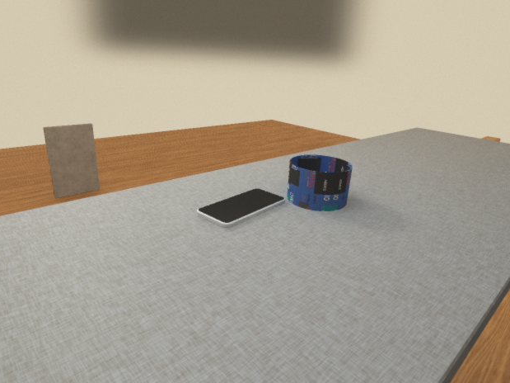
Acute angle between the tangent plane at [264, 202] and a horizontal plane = 1°
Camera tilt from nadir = 69°
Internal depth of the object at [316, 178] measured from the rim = 6 centimeters
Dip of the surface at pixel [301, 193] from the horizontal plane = 89°
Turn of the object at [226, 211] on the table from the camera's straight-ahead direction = 40°
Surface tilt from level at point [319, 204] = 89°
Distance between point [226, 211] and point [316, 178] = 15 centimeters
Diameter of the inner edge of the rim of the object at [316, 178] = 11 centimeters
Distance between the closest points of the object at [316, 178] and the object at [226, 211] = 1 centimeter
